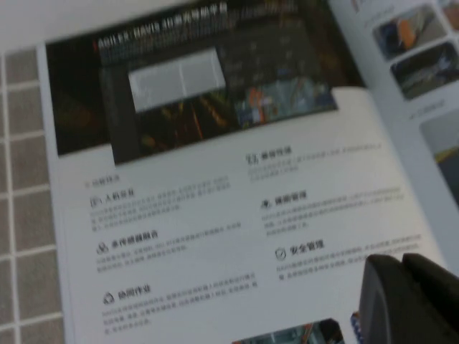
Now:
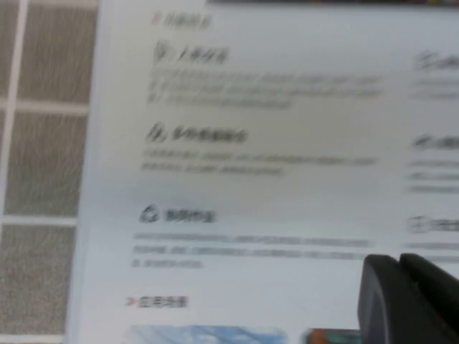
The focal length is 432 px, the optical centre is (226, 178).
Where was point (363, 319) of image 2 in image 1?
on the gripper
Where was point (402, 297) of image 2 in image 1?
on the gripper
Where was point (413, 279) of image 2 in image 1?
on the gripper
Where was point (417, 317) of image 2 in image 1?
on the gripper
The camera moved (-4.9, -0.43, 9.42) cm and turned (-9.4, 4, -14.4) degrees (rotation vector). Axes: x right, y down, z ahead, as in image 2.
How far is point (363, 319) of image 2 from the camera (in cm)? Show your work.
Same point in image 1: it moves with the camera, so can't triangulate
Depth by eye ~ 11.5 cm
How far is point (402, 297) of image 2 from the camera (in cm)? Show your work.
Same point in image 1: it moves with the camera, so can't triangulate
Depth by eye ~ 8.8 cm
